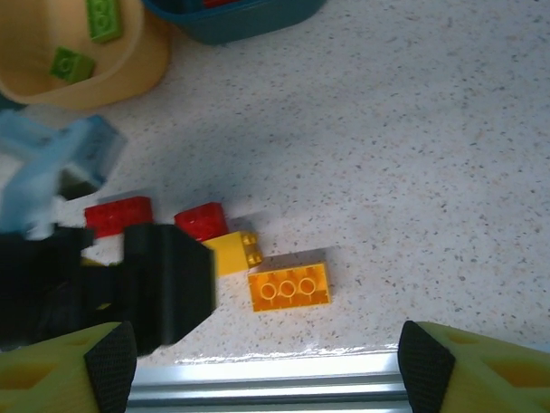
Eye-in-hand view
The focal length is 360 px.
Query: Sharing only one half of the picture, left or right, which half would mostly show the orange-yellow container near column 30, row 21?
Result: Left.
Query: Relative to the lime green lego near column 104, row 25, is a rightward gripper move in the camera view a move away from or toward it?
Result: Away from.
